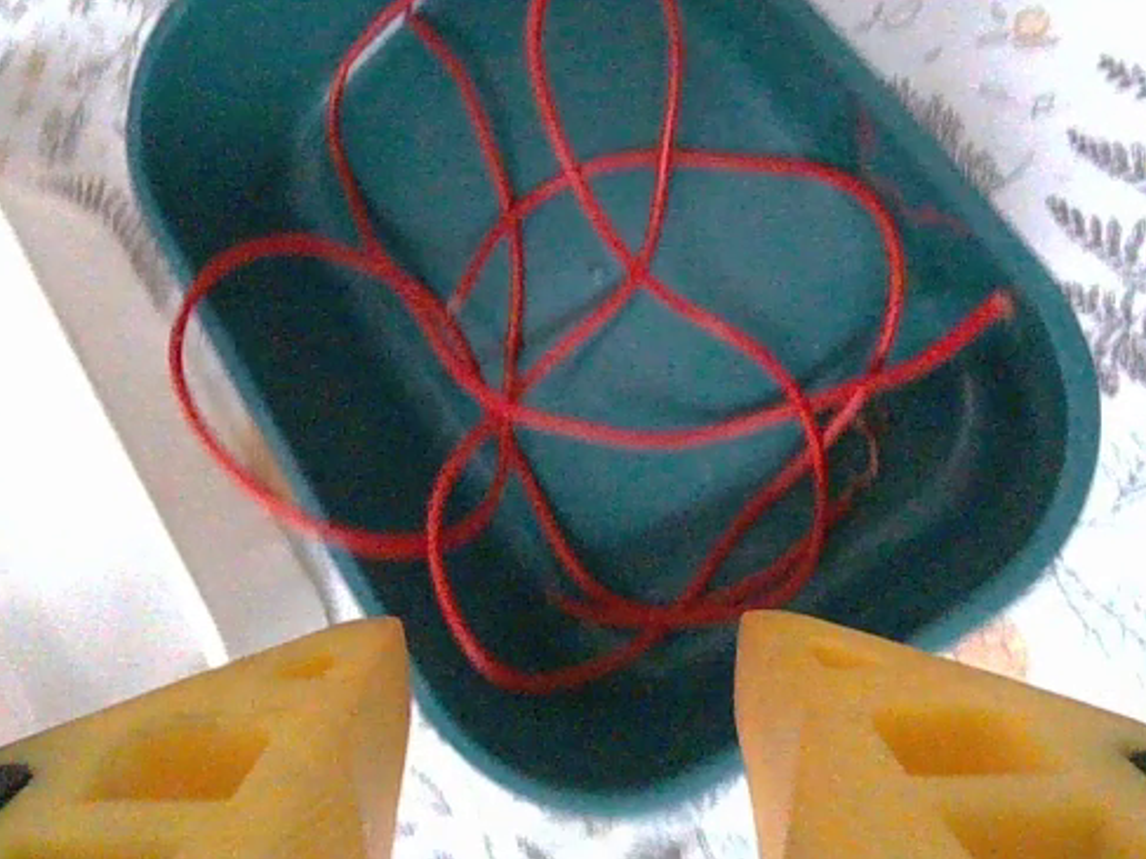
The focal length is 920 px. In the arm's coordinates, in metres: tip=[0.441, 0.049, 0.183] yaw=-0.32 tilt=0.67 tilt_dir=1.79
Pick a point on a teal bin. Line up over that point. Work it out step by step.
Teal bin: at (980, 455)
Spot straight below the gripper: (798, 515)
Error right in the picture ≈ 0.044 m
Error up in the picture ≈ 0.016 m
Picture right, in the arm's axes = (cos(yaw), sin(yaw)) = (cos(-0.32), sin(-0.32)) = (0.949, -0.315)
Picture up, in the arm's axes = (-sin(yaw), cos(yaw)) = (0.315, 0.949)
Move = error right × picture right + error up × picture up = 0.044 × (0.949, -0.315) + 0.016 × (0.315, 0.949) = (0.047, 0.001) m
New position = tip + move = (0.441, 0.049) + (0.047, 0.001) = (0.488, 0.050) m
Length of the move = √(0.047² + 0.001²) = 0.047 m
Lined up already (within 0.02 m)? 0.047 ≥ 0.02, so no
